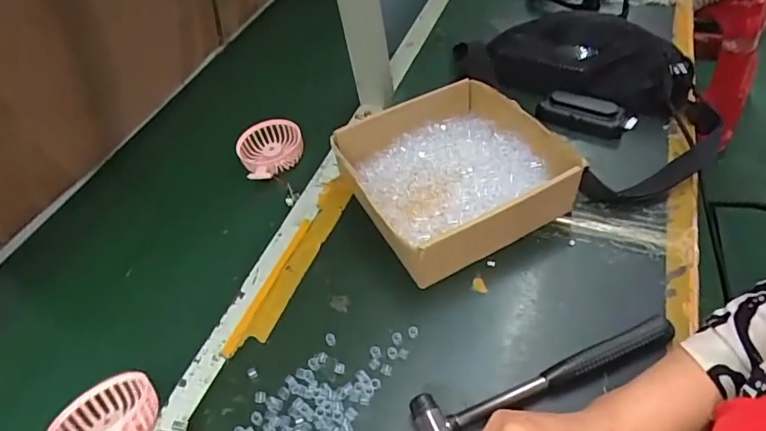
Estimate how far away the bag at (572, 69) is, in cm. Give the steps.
Edge pixels: (514, 25), (681, 182)
Real span ≈ 29.9 cm
Apparent span = √((681 − 514)² + (182 − 25)²) = 229 px
Focal length ≈ 490 px
Depth = focal length × real span ÷ apparent span = 490 × 29.9 ÷ 229 = 64.0 cm
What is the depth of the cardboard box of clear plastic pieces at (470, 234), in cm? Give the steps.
Edge pixels: (381, 234), (565, 139)
Real span ≈ 24.2 cm
Apparent span = √((565 − 381)² + (234 − 139)²) = 207 px
Depth = focal length × real span ÷ apparent span = 490 × 24.2 ÷ 207 = 57.3 cm
